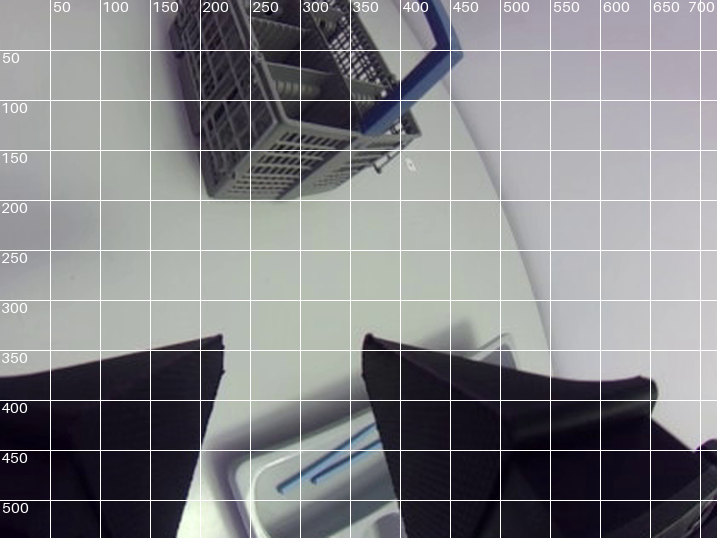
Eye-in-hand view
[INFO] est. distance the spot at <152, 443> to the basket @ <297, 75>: 0.258m
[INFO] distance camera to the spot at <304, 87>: 0.268m
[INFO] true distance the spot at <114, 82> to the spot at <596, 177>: 0.713m
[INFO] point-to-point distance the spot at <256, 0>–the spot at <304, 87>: 0.105m
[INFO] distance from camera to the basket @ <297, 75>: 0.255m
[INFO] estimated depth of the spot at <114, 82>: 0.256m
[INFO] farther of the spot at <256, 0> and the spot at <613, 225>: The spot at <613, 225>
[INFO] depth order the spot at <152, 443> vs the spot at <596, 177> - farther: The spot at <596, 177>
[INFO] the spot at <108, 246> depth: 0.227m
